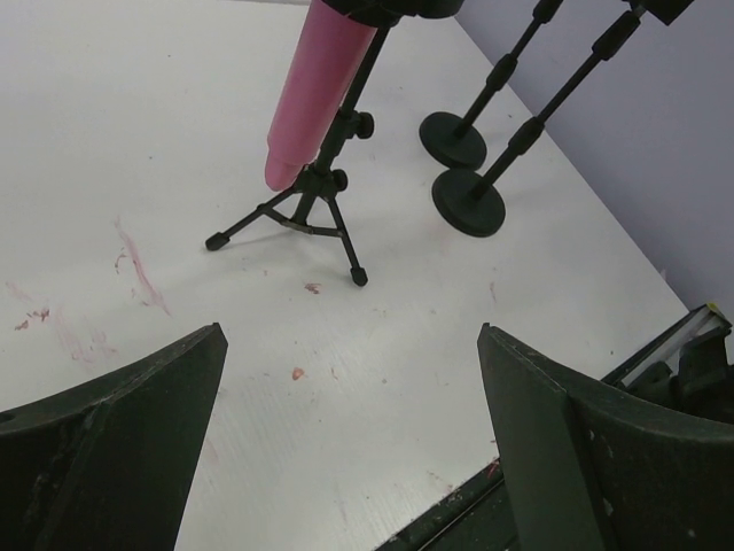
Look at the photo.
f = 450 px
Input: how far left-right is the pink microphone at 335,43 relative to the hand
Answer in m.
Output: 0.010 left
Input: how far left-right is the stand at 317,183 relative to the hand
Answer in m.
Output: 0.042 left
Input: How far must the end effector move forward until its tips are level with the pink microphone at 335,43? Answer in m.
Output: 0.138
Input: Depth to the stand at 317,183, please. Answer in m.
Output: 0.411
